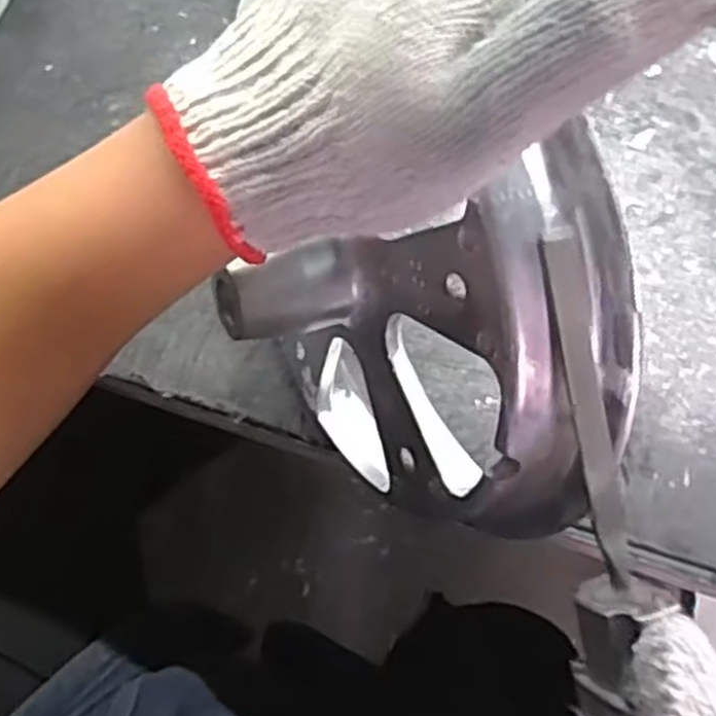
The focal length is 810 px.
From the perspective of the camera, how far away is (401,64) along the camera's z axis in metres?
0.185

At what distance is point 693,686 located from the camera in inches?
8.50

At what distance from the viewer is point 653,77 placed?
0.527 meters

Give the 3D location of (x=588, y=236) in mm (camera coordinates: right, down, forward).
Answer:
(60, -35, 228)

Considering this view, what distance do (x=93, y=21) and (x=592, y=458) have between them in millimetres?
407

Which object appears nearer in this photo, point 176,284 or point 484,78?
point 484,78

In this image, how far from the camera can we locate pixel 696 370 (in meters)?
0.451

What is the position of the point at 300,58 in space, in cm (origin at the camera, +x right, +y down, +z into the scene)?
(-1.6, -8.0, 20.4)

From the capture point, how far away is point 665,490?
0.426 m

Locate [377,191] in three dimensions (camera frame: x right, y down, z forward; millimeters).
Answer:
(4, -44, 209)

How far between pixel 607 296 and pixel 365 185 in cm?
7.4

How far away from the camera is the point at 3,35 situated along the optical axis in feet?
1.471

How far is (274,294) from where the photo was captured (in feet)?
0.922

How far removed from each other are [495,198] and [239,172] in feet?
0.229

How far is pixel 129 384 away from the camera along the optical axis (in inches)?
15.58

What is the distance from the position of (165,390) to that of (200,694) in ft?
0.725

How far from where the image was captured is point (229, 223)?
0.215 m

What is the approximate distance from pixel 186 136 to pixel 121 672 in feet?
1.319

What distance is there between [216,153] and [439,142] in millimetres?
60
